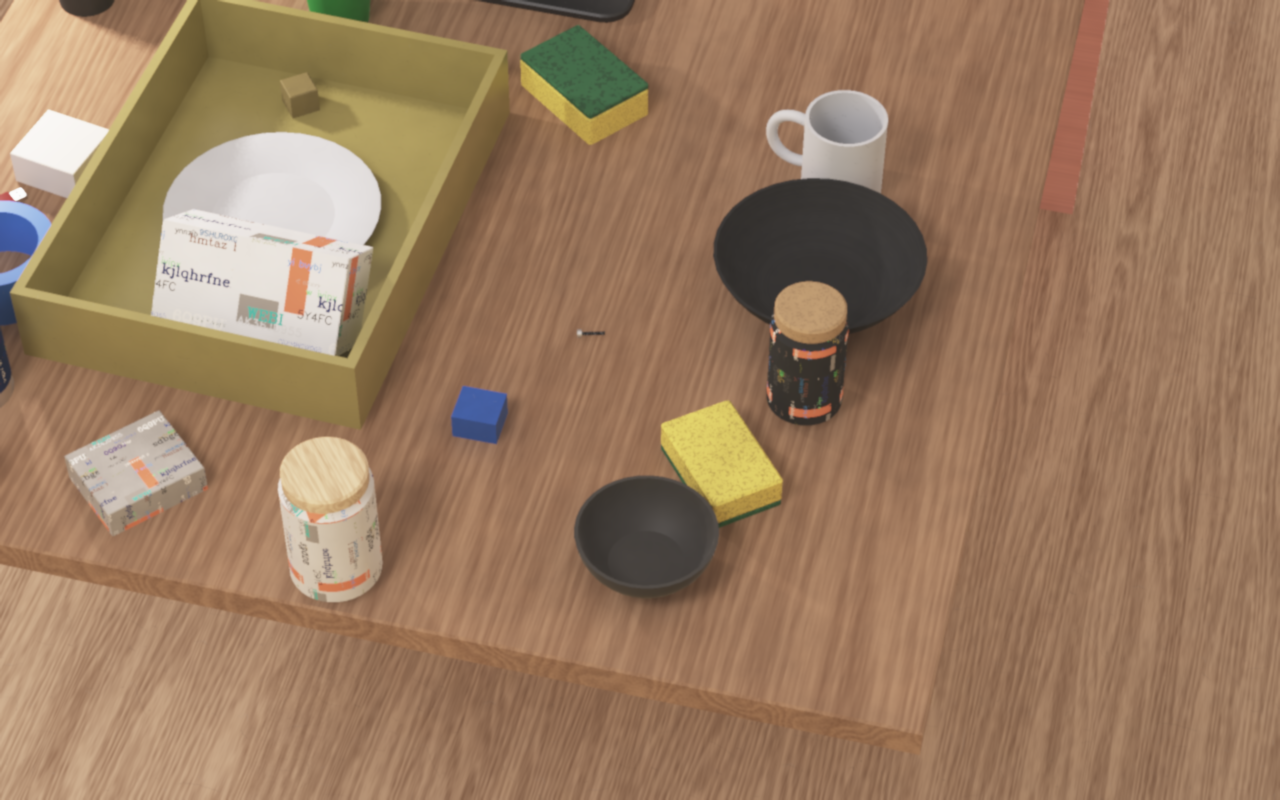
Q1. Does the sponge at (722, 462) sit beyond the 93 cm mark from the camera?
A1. Yep.

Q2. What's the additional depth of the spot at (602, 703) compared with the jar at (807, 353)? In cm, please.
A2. 88

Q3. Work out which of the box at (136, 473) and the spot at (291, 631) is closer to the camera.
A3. box at (136, 473)

